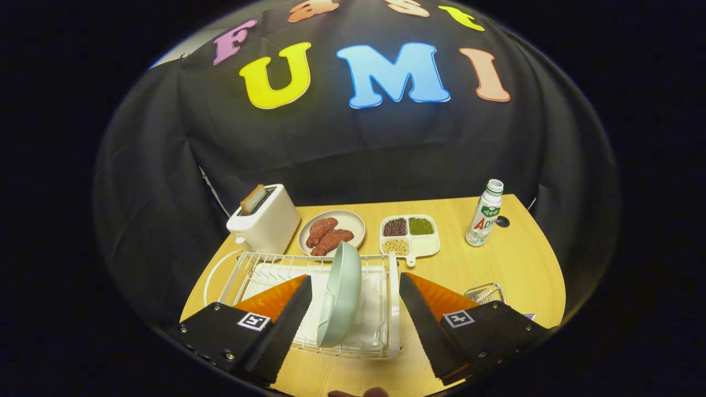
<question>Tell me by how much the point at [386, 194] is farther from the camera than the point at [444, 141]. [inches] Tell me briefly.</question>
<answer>6.4 in farther.</answer>
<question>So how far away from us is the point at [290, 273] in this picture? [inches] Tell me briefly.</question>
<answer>Estimated at 15.4 in.</answer>
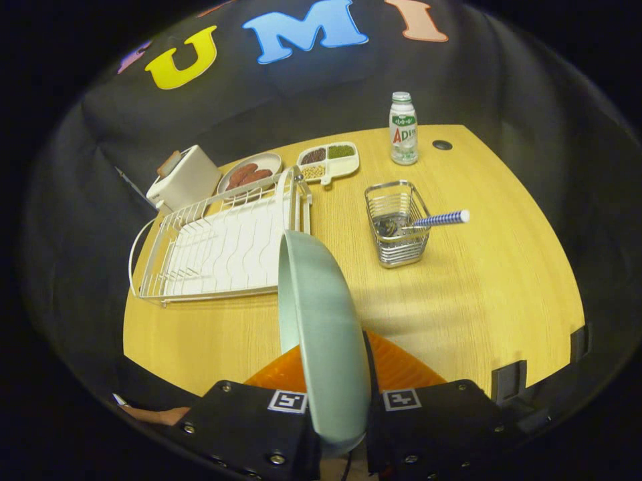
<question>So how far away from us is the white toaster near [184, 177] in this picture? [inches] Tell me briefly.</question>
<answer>Estimated at 18.3 in.</answer>
